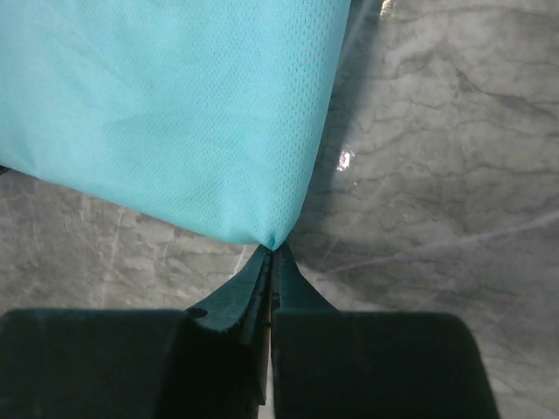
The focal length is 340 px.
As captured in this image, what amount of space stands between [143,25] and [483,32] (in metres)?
0.115

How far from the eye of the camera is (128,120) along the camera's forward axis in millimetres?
146

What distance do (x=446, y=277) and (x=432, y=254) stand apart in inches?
0.40

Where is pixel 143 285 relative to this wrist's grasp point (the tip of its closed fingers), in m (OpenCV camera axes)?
(-0.084, 0.030, 0.064)

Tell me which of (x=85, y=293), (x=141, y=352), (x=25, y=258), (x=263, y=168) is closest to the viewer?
(x=141, y=352)

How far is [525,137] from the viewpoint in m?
0.098

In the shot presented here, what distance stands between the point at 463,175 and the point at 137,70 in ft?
0.416

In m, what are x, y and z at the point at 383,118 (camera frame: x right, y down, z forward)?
(0.032, -0.030, 0.114)

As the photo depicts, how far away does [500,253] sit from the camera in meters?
0.113

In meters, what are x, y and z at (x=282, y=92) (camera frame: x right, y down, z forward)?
(-0.001, -0.036, 0.109)

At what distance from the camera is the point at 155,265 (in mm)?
201

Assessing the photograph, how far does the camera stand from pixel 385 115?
113 millimetres

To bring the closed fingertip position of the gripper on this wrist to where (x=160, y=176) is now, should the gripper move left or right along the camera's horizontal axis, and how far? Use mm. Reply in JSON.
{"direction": "left", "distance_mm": 50}

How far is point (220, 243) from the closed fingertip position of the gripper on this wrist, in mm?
34

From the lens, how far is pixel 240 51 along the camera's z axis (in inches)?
4.49

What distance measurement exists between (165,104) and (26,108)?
0.093 metres

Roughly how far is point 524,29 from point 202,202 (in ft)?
0.397

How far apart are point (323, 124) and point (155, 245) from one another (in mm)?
127

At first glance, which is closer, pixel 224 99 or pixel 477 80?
pixel 477 80

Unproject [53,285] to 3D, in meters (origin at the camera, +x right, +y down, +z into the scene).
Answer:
(-0.185, 0.062, 0.271)

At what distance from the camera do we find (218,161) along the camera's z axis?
13.4cm

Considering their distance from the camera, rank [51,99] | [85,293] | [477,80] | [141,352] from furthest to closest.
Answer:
[85,293] > [51,99] > [477,80] > [141,352]

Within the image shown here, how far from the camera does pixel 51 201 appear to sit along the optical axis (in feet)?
0.734

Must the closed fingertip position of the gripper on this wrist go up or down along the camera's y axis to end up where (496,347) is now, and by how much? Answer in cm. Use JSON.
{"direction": "down", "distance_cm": 3.4}

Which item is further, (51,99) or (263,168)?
(51,99)

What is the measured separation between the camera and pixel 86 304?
258mm

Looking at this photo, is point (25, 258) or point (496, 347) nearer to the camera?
point (496, 347)
